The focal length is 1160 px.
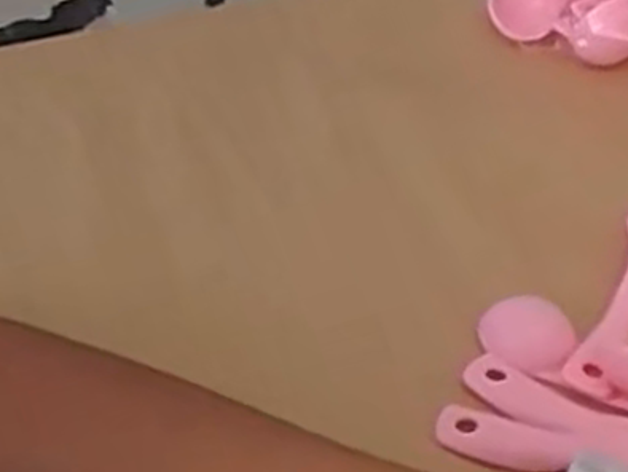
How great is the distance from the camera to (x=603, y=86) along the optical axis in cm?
56.6

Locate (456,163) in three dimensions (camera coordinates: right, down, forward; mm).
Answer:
(62, -31, 513)

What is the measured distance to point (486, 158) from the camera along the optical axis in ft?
1.700

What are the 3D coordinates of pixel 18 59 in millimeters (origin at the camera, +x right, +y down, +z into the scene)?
(-147, -87, 584)

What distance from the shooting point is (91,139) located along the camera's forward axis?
53.2 centimetres

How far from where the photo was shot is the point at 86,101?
55.3 cm

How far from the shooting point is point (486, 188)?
1.661ft

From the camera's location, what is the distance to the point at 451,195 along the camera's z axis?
0.499 metres

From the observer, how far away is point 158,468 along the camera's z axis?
298 mm

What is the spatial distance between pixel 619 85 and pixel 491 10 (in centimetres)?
7.3

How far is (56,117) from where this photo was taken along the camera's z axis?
546mm

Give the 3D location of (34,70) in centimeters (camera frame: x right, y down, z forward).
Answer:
(-13.7, -8.0, 57.6)

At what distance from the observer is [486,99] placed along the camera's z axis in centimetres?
54.5
